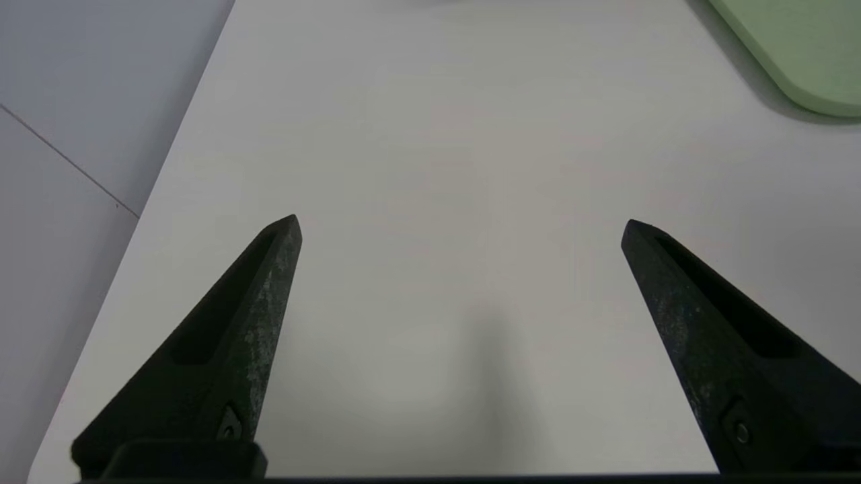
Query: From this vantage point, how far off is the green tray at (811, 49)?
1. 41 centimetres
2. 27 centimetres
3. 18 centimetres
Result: 2.
